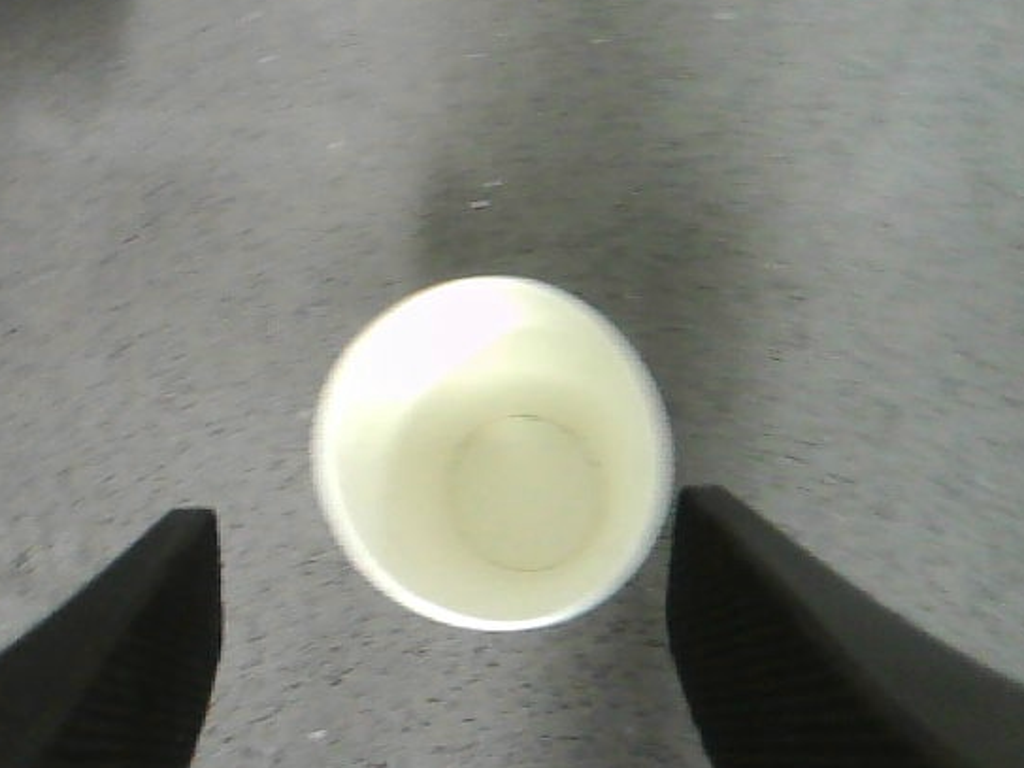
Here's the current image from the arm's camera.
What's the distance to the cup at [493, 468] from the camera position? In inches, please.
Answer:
approximately 14.2 in
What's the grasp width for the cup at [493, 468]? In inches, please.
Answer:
approximately 3.6 in
